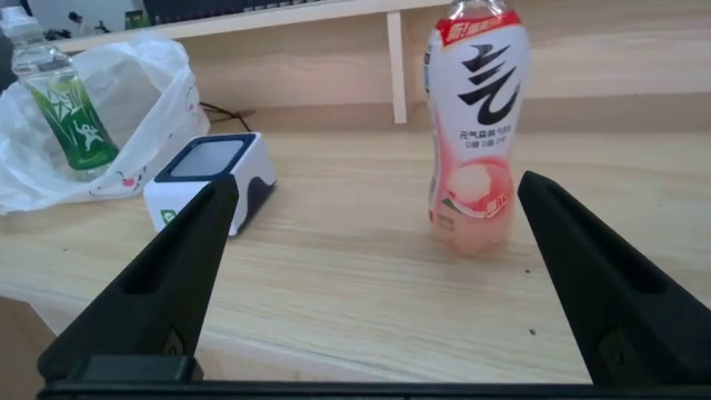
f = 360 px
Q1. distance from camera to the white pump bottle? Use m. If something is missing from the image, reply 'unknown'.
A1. unknown

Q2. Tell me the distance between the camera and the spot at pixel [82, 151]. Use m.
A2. approx. 0.528 metres

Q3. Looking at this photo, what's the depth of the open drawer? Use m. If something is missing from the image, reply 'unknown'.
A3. unknown

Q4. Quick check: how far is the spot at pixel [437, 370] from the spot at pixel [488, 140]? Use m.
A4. approx. 0.150 metres

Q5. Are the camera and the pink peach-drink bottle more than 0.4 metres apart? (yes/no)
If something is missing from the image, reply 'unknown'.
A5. no

